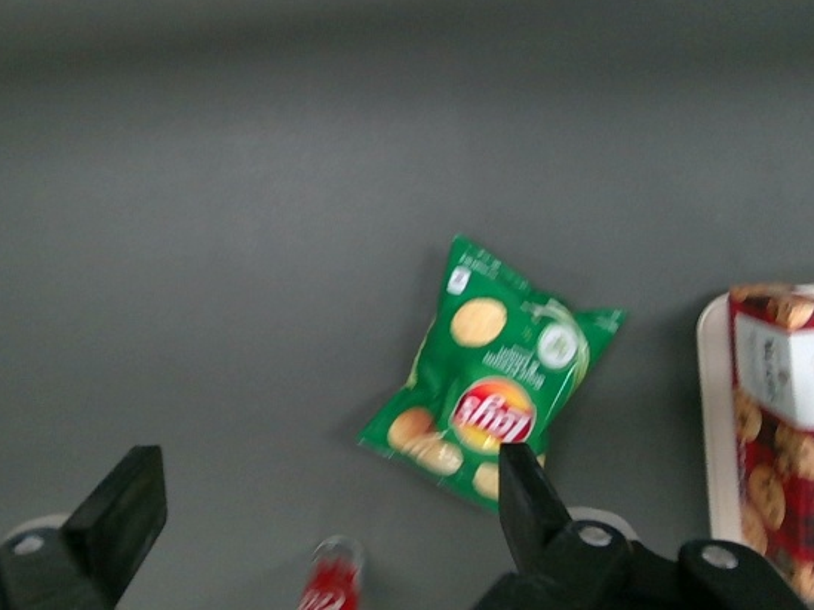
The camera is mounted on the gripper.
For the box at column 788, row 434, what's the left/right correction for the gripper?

right: 0.332m

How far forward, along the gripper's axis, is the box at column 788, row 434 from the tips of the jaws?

0.252m

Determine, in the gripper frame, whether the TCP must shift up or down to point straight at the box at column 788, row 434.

down

